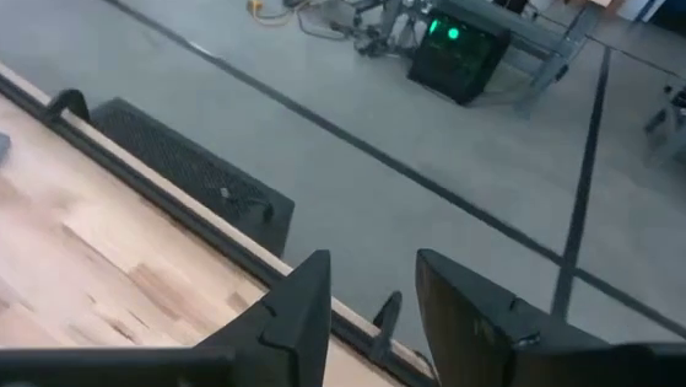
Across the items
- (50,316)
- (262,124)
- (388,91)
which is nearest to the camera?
(50,316)

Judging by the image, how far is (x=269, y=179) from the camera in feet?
5.879

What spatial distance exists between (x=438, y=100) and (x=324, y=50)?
84.5 centimetres

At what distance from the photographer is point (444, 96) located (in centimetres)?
271.4

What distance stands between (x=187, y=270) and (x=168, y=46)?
7.252 ft

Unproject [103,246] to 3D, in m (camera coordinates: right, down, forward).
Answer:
(-0.308, 0.068, 0.501)

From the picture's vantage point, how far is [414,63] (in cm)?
272.3

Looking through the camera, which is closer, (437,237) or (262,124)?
(437,237)

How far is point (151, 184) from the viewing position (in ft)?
1.858

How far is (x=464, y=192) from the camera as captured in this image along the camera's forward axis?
207.1 centimetres

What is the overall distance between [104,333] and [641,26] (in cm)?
666.3

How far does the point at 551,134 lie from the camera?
2.708 m

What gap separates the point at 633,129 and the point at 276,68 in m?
2.728

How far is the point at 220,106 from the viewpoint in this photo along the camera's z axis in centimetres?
206.0

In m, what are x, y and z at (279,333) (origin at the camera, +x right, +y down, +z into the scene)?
(-0.010, 0.022, 0.062)

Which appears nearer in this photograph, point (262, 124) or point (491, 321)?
point (491, 321)

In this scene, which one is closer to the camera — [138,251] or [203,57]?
[138,251]

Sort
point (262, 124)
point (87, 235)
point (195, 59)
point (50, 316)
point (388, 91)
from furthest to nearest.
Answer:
point (388, 91) > point (195, 59) > point (262, 124) > point (87, 235) > point (50, 316)

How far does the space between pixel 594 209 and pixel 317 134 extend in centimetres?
161.1

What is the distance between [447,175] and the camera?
2130mm

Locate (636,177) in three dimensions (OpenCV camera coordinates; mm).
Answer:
(1907, -103, 2601)

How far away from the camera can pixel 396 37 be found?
306.1 cm

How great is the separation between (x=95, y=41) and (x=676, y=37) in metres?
6.507
